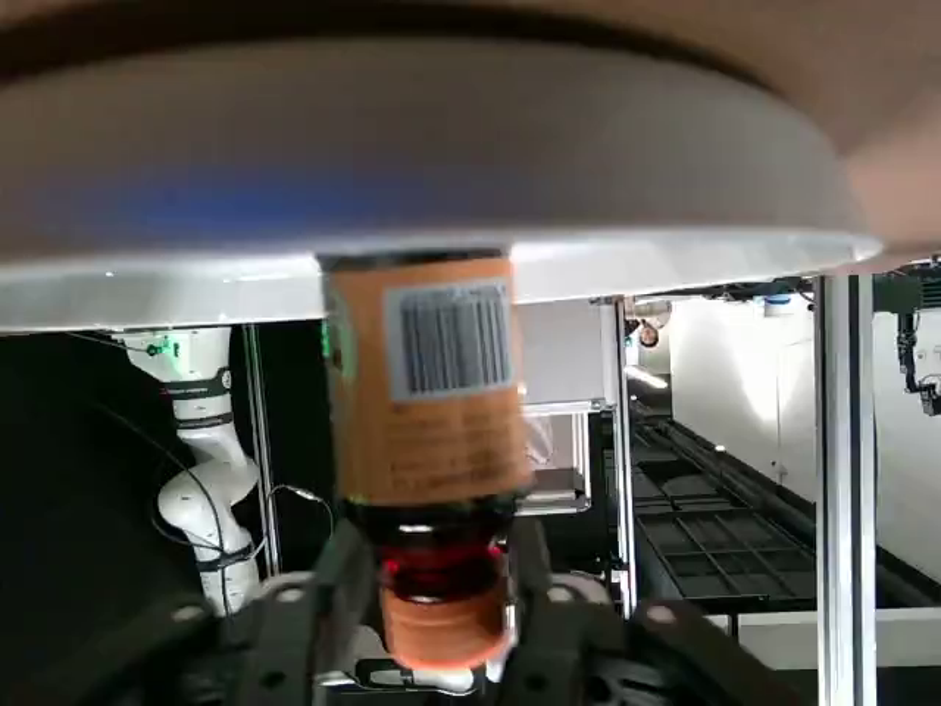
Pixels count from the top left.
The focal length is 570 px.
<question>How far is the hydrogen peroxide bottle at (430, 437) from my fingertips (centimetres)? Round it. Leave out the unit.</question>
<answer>5</answer>
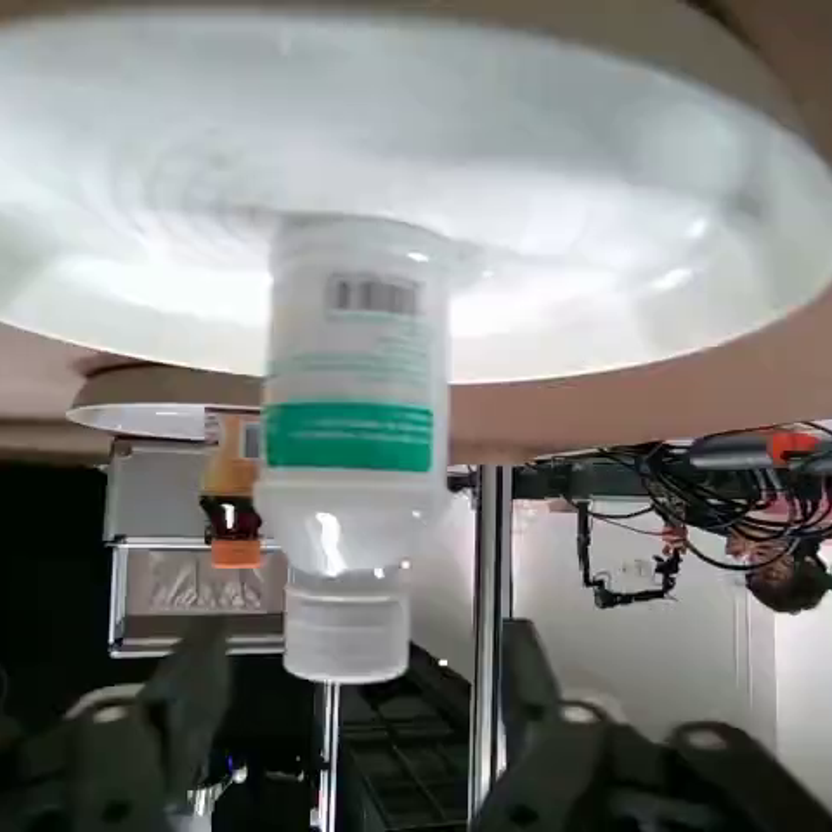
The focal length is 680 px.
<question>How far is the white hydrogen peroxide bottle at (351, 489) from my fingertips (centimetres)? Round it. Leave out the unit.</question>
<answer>4</answer>
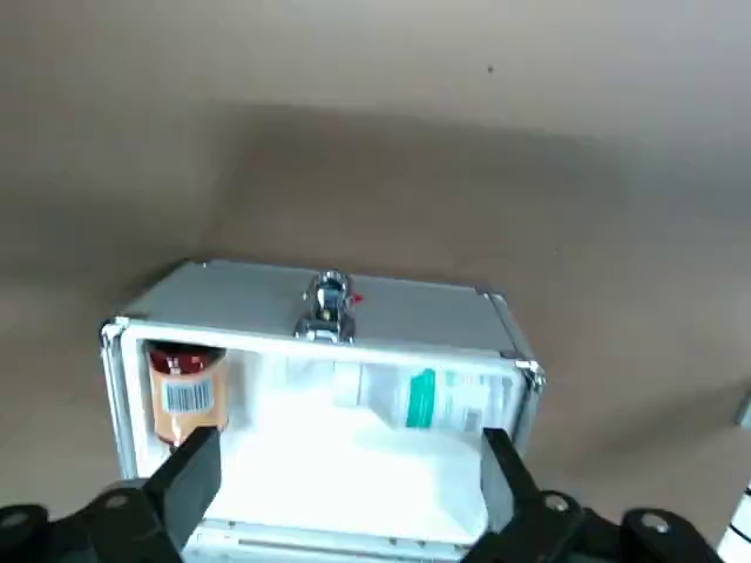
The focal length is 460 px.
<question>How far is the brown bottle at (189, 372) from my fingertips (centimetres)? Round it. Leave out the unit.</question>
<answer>14</answer>
